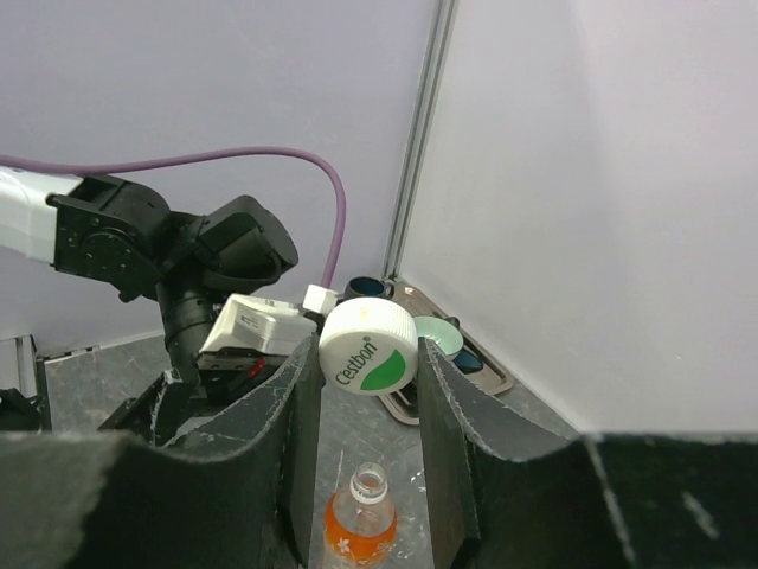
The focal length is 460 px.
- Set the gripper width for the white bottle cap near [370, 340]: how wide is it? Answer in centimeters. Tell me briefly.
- 2.8 centimetres wide.
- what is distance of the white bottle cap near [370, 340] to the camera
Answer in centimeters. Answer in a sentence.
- Its depth is about 13.1 centimetres.
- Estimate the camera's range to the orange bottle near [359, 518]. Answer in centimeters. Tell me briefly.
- Estimated at 37.5 centimetres.
